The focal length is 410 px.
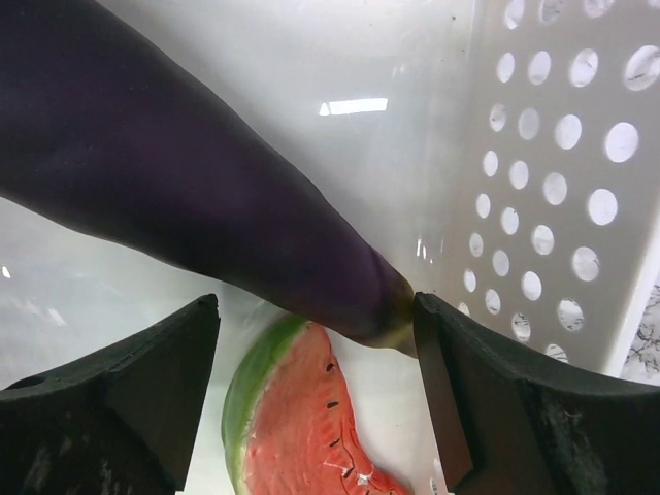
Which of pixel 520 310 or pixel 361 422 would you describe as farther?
pixel 361 422

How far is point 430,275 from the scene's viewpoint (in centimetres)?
17.4

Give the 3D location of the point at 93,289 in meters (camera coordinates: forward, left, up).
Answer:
(0.151, 0.090, -0.015)

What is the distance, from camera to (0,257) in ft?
0.468

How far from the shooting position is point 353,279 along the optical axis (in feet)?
0.429

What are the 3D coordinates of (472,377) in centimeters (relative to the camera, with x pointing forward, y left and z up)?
(8.7, -3.0, -2.8)

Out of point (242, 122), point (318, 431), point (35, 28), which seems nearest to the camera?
point (35, 28)

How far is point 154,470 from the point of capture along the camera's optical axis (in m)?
0.093

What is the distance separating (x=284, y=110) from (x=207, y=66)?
2.7 centimetres

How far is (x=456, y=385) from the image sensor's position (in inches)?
3.91

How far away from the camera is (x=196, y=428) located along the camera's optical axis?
0.122m

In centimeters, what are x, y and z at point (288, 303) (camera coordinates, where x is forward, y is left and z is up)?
(13.0, 1.4, -1.7)

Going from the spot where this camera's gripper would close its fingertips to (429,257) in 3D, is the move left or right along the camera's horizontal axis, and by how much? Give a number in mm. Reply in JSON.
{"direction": "right", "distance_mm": 46}

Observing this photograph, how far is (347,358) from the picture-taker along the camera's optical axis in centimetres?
18.4

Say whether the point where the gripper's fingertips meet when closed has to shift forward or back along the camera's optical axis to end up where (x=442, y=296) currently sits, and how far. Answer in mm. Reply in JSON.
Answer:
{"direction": "forward", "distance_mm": 27}

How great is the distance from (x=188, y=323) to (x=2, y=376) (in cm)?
10.7

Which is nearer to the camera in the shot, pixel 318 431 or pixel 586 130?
pixel 586 130

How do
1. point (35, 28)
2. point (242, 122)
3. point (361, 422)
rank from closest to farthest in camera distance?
1. point (35, 28)
2. point (242, 122)
3. point (361, 422)

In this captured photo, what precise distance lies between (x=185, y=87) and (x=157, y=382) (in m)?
0.073

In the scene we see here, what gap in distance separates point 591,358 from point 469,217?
0.067 metres

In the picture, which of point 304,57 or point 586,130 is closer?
point 586,130

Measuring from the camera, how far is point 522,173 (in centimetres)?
12.2

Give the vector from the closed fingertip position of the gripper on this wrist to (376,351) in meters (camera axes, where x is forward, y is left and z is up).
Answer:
(0.036, -0.026, -0.027)

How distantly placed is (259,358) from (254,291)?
45 mm

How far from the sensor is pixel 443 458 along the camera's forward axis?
11.2cm

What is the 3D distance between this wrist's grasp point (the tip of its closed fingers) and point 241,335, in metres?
0.042

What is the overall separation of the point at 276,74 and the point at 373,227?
0.066 meters
